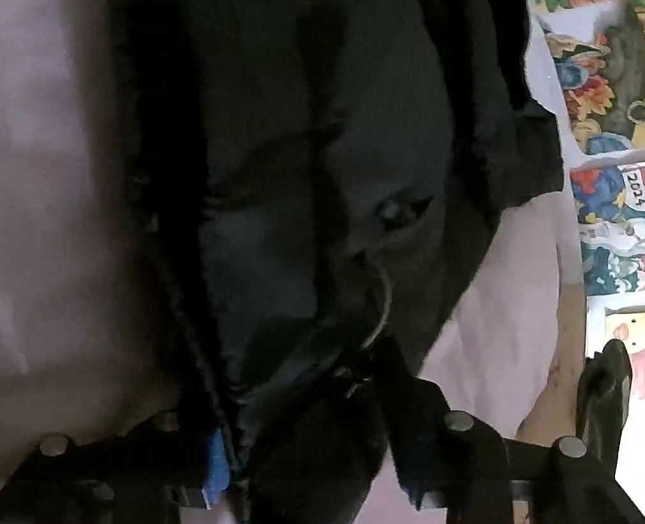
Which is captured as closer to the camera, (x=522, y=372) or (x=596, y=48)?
(x=522, y=372)

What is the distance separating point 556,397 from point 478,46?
0.41m

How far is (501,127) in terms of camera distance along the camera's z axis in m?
0.34

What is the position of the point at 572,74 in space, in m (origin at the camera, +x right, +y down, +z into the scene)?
(0.419, -0.305, 0.501)

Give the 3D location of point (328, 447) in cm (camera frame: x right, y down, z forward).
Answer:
(0.2, 5.1, 9.9)

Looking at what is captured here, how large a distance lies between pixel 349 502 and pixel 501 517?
57mm

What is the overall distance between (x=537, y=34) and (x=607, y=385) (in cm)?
54.8

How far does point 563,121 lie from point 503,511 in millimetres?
683

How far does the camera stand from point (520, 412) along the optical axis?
0.30 metres

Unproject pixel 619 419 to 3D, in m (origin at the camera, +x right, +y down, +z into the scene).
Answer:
(0.401, 0.217, 0.386)

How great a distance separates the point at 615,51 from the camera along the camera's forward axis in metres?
0.44

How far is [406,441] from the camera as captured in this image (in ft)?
0.25

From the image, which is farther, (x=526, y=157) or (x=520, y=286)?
(x=526, y=157)

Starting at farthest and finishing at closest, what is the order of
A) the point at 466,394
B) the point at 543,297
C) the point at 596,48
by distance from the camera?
the point at 596,48 → the point at 543,297 → the point at 466,394

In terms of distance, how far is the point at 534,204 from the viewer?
46.2cm

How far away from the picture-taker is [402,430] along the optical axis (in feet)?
0.26

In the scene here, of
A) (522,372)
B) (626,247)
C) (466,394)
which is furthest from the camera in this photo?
(626,247)

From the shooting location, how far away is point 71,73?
2.29 inches

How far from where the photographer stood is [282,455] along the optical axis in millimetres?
92

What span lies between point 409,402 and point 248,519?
53 mm

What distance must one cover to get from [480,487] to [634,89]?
698 millimetres

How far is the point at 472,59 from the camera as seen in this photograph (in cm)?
30.3

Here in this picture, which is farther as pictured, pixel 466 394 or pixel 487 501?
pixel 466 394
